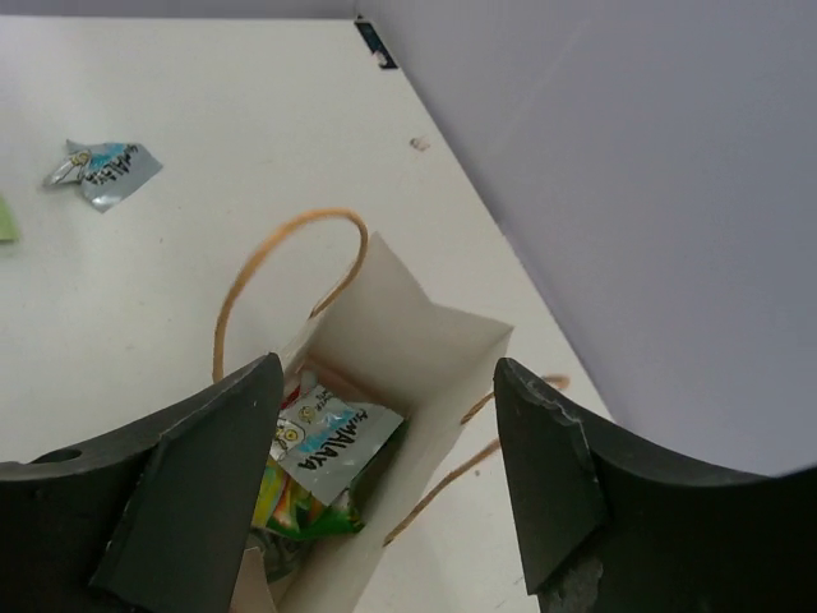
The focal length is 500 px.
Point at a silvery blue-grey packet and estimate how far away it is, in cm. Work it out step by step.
Location: (335, 445)
Endpoints: (291, 402), (366, 464)
Span in the image = sqrt((366 - 291)**2 + (464 - 402)**2) = 97 px
True span ~ 7.9 cm
Depth = focal length * true span / span in the image = 500 * 7.9 / 97 = 40.7 cm
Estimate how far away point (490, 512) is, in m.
0.53
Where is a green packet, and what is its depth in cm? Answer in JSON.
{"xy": [305, 503], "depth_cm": 35.6}
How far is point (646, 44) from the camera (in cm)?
49.6
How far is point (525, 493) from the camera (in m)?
0.12
